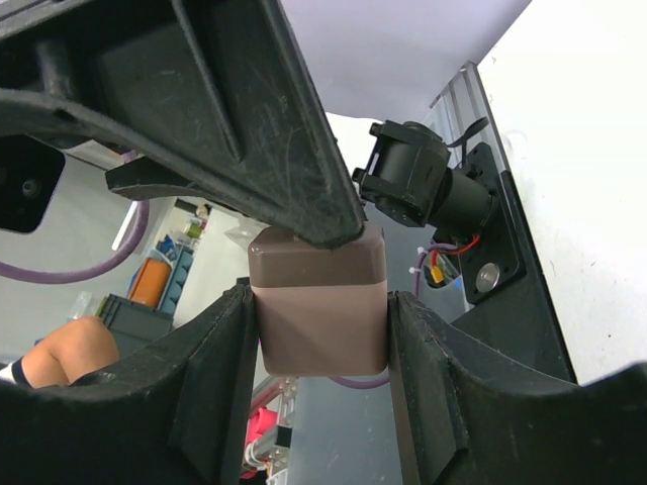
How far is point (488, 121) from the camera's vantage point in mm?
530

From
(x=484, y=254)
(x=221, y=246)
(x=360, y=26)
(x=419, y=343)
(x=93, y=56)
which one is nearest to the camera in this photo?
(x=419, y=343)

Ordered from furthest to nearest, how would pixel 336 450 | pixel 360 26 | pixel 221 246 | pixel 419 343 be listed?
pixel 221 246 > pixel 360 26 > pixel 336 450 > pixel 419 343

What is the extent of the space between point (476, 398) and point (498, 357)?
0.03 meters

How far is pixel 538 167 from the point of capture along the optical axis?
1.400 ft

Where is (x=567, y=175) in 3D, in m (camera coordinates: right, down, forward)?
(0.219, -0.060, 0.388)

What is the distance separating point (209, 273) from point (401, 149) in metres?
2.26

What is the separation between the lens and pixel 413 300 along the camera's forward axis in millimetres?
126

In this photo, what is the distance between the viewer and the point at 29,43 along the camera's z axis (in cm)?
11.6

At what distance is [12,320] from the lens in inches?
92.44

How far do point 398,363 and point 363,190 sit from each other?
0.984ft

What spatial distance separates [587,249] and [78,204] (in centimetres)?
303.4

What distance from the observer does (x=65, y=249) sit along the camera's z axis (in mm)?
2653

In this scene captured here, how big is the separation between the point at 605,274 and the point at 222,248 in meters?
2.46

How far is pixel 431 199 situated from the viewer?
0.41 meters

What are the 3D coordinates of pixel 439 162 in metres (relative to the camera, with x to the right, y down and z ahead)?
(0.108, -0.075, 0.407)

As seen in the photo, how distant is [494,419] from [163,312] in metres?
2.39

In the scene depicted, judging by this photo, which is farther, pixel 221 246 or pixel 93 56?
pixel 221 246

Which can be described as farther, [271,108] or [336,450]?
[336,450]

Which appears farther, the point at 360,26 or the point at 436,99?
the point at 436,99

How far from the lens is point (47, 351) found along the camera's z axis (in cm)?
94.8

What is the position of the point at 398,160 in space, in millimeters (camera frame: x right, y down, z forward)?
(68, -75, 397)

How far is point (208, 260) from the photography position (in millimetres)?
2568
